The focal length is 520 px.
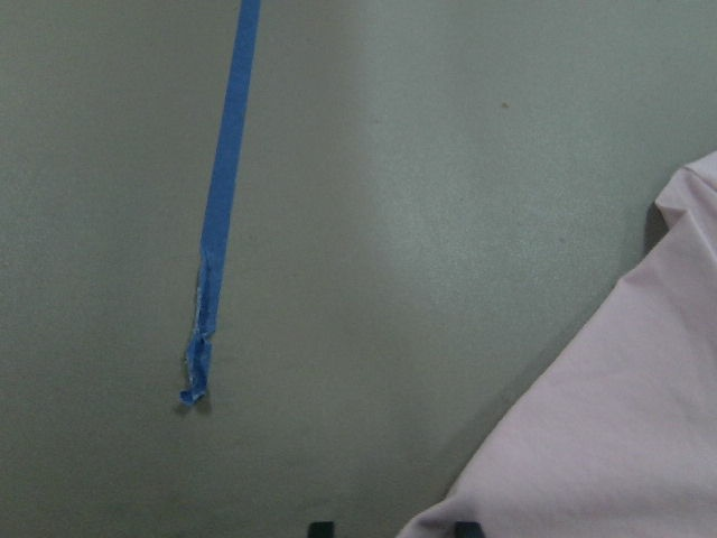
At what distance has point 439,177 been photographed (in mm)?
219

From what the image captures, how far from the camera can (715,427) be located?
0.588 feet

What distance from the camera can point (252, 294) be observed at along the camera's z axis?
19.0 cm

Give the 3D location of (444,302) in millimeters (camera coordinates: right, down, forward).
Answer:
(32, 11, 194)

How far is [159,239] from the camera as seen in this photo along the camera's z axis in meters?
0.20

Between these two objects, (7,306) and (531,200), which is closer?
(7,306)

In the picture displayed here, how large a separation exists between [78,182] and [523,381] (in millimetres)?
186

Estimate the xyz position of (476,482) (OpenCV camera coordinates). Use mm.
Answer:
(37, 66, 164)

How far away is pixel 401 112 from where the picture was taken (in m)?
0.23

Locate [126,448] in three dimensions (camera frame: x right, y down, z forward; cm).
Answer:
(-7.4, 5.6, 16.4)

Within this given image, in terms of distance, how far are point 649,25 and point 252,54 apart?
0.21 m

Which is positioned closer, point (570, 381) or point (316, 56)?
point (570, 381)

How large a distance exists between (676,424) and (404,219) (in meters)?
0.12

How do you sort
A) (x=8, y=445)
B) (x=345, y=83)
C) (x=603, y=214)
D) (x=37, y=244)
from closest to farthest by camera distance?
(x=8, y=445) < (x=37, y=244) < (x=603, y=214) < (x=345, y=83)

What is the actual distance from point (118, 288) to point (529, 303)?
0.496 ft

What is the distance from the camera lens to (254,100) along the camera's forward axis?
231mm

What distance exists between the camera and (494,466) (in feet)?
0.55

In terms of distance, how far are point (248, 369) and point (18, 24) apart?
0.20 meters

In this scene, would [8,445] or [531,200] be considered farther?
[531,200]

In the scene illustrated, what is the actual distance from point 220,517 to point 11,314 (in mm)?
102

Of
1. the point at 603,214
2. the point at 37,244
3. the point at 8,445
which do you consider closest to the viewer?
the point at 8,445

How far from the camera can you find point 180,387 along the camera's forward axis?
0.570ft

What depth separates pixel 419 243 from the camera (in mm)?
204
